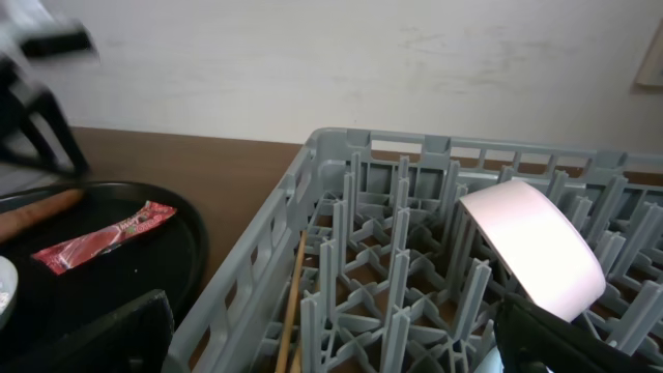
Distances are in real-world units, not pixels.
dist point column 183, row 234 to point column 493, row 346: 33.8 centimetres
point column 259, row 31/point column 66, row 94 farther from lens: Point column 66, row 94
point column 556, row 167 depth (from camera): 41.8 centimetres
excess range of point column 347, row 145 relative to point column 493, row 346: 17.6 centimetres
point column 390, row 244 to point column 66, row 94 straight line: 73.9 centimetres
point column 390, row 244 z-depth: 37.3 centimetres
